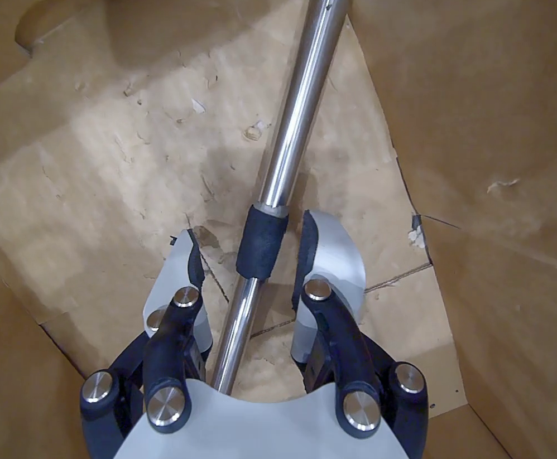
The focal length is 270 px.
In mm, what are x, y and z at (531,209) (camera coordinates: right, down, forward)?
(67, -5, 68)

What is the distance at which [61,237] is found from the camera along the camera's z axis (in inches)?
5.18

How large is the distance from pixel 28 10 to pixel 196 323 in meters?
0.125

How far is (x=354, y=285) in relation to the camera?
0.310 ft

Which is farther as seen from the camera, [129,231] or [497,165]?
[129,231]

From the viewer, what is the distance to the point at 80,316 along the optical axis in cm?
14.5

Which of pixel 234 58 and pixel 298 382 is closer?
pixel 234 58

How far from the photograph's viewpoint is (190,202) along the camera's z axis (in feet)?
0.429

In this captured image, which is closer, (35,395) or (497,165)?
(497,165)

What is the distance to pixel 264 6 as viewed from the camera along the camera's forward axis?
108 millimetres

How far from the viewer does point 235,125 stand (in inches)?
4.79

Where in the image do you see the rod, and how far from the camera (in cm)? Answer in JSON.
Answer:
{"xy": [293, 124], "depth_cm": 11.5}

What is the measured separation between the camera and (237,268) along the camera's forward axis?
12.9cm

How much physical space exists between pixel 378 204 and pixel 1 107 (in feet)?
0.607

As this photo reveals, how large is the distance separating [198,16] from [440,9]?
0.306 ft

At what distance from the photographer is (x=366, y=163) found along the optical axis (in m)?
0.131

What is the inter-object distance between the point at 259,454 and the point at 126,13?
0.158m

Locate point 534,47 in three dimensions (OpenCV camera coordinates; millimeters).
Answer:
(51, -36, 48)
